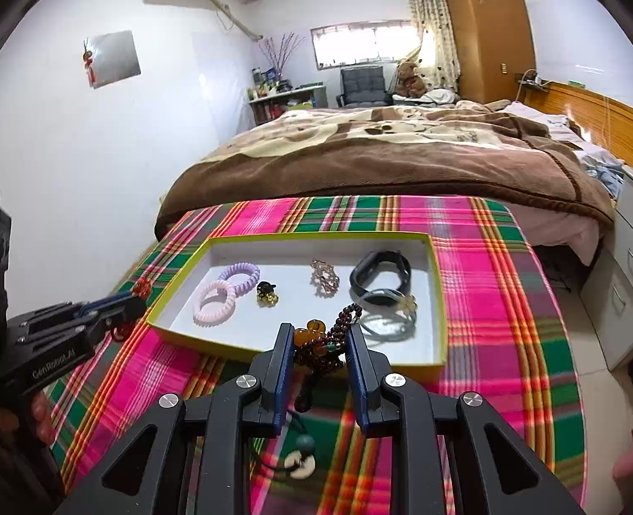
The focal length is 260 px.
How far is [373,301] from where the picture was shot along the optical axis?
23.0cm

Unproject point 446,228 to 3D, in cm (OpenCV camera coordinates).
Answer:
(16.9, -3.9, 30.4)

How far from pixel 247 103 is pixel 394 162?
2.33 m

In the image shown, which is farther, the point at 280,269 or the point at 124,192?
the point at 124,192

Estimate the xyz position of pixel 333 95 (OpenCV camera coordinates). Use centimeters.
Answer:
(19.1, -181.4, 247.1)

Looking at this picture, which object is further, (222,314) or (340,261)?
(340,261)

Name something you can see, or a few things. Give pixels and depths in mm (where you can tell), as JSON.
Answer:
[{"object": "pale ring pendant", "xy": [299, 461]}, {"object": "black wristband", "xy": [380, 273], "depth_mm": 263}, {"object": "plaid cloth", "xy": [508, 304], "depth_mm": 196}, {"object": "dark red bead strand", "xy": [340, 325]}, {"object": "amber bead", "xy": [307, 334], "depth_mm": 115}]

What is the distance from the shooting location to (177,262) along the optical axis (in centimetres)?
36.1

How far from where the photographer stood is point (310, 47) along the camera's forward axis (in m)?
2.17

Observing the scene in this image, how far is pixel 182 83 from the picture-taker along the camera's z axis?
1455mm

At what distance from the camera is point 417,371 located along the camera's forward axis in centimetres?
15.2

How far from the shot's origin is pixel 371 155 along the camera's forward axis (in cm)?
73.0

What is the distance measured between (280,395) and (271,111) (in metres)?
2.93

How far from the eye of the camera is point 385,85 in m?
2.16

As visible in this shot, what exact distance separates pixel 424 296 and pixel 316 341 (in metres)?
0.16

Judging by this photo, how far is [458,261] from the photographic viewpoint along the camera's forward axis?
257mm

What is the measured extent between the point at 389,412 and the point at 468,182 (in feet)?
2.23

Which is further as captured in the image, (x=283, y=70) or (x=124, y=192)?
(x=283, y=70)
